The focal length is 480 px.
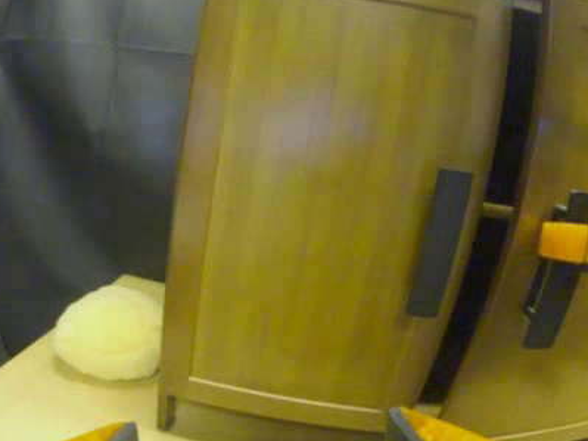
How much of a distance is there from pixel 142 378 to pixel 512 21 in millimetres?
728

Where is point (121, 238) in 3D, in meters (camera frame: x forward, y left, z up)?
(1.028, 0.394, -0.050)

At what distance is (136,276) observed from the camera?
41.75 inches

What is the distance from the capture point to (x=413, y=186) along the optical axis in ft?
1.473

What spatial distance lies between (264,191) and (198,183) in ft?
0.224

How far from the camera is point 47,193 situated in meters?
0.976

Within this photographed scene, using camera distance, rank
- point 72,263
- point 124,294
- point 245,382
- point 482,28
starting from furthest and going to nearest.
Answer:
point 72,263, point 124,294, point 245,382, point 482,28

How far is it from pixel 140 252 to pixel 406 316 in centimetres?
72.9

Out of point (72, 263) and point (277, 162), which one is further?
point (72, 263)

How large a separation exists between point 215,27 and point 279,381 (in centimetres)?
44.4

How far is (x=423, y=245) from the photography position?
0.452 m

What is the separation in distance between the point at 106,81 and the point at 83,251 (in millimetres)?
450

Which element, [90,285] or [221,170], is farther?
[90,285]

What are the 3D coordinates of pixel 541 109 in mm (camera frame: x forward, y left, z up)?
(290, -176, 84)

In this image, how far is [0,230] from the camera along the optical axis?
38.42 inches

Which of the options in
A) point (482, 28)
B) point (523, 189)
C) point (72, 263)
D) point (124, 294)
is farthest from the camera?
point (72, 263)

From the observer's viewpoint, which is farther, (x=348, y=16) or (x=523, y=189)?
(x=348, y=16)

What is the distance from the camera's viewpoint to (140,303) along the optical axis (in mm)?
690

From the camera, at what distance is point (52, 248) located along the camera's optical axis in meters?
1.012

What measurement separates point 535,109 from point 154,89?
82.9 centimetres

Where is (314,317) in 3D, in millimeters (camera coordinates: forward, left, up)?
(497, -23, -119)

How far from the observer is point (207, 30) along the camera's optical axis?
0.421 m

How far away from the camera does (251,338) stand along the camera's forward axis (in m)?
0.509
